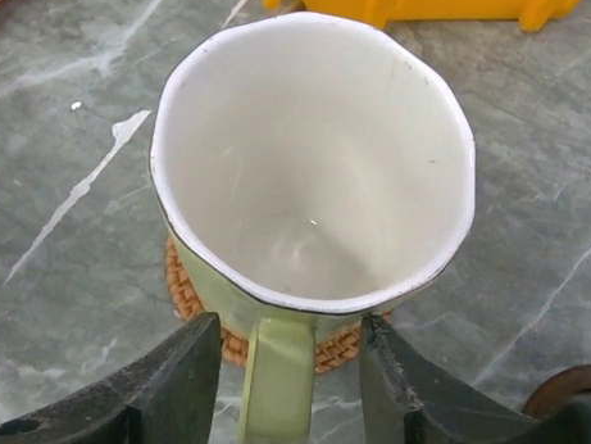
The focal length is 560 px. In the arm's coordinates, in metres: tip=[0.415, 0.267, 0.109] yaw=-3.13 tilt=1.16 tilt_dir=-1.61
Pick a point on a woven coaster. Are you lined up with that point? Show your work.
Woven coaster: at (333, 356)
Where the gripper would land if lowered vertically: (290, 326)
Offset right in the picture ≈ 0.025 m
Offset up in the picture ≈ 0.004 m
Picture right, in the arm's axes = (cos(yaw), sin(yaw)) = (cos(-3.13), sin(-3.13)) = (-1.000, -0.012)
Picture up, in the arm's axes = (-sin(yaw), cos(yaw)) = (0.012, -1.000)
Move = offset right · picture right + offset up · picture up = 0.025 · (-1.000, -0.012) + 0.004 · (0.012, -1.000) = (-0.025, -0.004) m
Target = tip + move = (0.415, 0.267) + (-0.025, -0.004) = (0.390, 0.263) m
Length of the move = √((-0.025)² + (-0.004)²) = 0.025 m
Lined up (within 0.02 m)? 0.025 ≥ 0.02, so no
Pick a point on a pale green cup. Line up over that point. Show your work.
Pale green cup: at (314, 143)
Where the gripper would land if lowered vertically: (290, 326)
Offset right in the picture ≈ 0.009 m
Offset up in the picture ≈ 0.061 m
Picture right, in the arm's axes = (cos(yaw), sin(yaw)) = (cos(-3.13), sin(-3.13)) = (-1.000, -0.012)
Picture up, in the arm's axes = (-sin(yaw), cos(yaw)) = (0.012, -1.000)
Move = offset right · picture right + offset up · picture up = 0.009 · (-1.000, -0.012) + 0.061 · (0.012, -1.000) = (-0.008, -0.061) m
Target = tip + move = (0.415, 0.267) + (-0.008, -0.061) = (0.407, 0.206) m
Length of the move = √((-0.008)² + (-0.061)²) = 0.062 m
Lined up before moving (within 0.02 m)? 0.062 ≥ 0.02, so no
